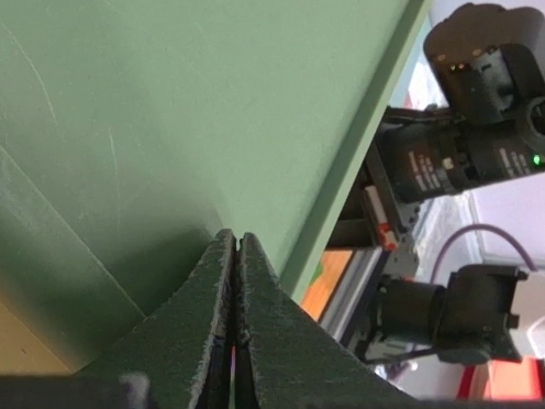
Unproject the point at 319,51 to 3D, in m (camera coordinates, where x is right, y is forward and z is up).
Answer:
(0.012, 0.182, 0.039)

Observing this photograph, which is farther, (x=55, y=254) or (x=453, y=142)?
(x=453, y=142)

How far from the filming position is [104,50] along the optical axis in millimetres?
119

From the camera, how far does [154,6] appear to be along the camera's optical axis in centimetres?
12.9

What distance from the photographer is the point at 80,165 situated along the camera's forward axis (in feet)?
0.377

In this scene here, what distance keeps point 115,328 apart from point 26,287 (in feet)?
0.067

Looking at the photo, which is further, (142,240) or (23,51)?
(142,240)

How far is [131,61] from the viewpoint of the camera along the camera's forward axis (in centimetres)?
12.5

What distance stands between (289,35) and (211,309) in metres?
0.088

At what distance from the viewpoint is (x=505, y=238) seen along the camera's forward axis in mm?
929

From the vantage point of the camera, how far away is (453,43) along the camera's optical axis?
428mm

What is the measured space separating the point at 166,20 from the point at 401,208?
1.287ft

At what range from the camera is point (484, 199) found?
98.8 cm

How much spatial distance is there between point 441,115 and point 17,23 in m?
0.416

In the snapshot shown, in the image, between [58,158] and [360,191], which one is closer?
[58,158]

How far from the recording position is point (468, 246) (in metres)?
0.973

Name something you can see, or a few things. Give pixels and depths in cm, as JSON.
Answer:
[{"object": "drawer box", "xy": [98, 4], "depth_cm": 11.7}]

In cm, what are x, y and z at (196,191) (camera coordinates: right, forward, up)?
(-1.5, 14.2, 0.3)
